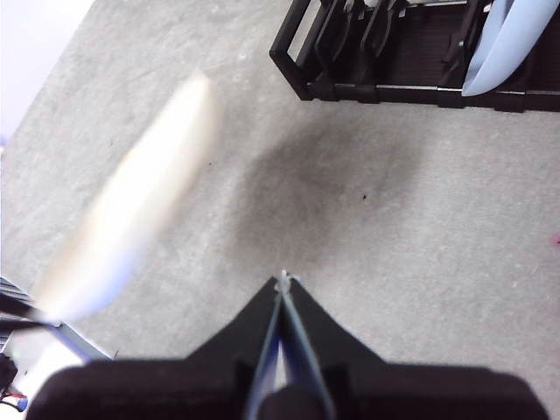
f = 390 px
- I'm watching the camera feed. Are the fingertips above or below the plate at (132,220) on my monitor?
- below
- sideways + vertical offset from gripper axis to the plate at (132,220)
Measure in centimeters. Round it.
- 11 centimeters to the left and 4 centimeters down
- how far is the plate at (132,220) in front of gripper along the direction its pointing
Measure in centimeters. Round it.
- 15 centimeters
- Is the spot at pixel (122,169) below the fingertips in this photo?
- no
